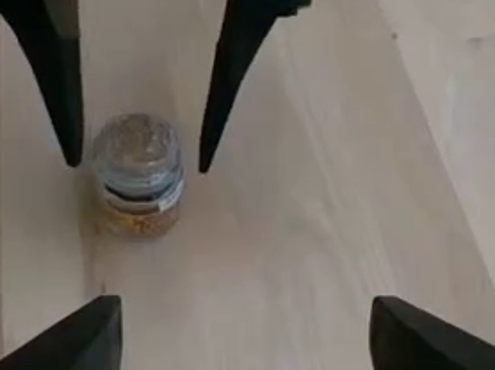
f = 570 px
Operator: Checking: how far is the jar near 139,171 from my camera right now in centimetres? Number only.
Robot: 23
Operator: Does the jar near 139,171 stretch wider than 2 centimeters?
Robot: Yes
